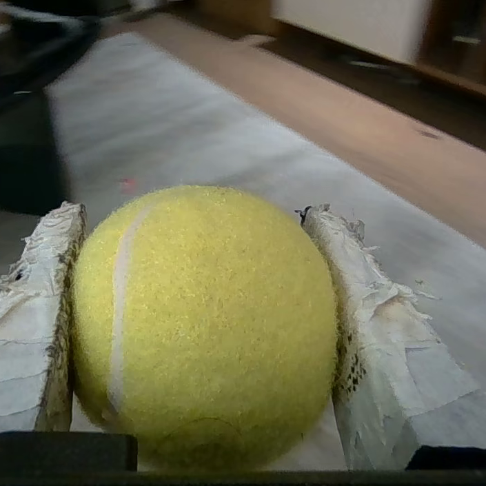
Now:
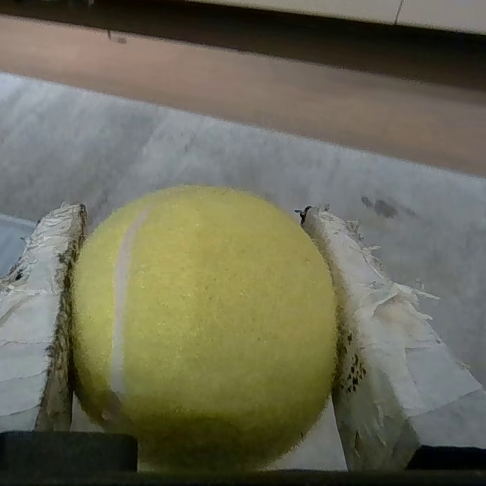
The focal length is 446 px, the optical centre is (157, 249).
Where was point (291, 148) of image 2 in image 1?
[444, 238]
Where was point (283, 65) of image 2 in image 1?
[443, 148]
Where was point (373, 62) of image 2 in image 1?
out of view
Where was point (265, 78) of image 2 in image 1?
[420, 158]
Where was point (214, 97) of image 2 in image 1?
[360, 169]
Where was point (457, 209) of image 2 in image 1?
out of view
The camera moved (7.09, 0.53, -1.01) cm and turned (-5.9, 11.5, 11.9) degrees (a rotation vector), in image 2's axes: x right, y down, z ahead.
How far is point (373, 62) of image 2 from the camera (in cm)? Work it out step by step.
In image 1: out of view, so can't triangulate
Depth ≈ 118.6 cm
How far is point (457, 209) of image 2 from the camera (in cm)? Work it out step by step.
In image 1: out of view, so can't triangulate
Depth ≈ 87.1 cm
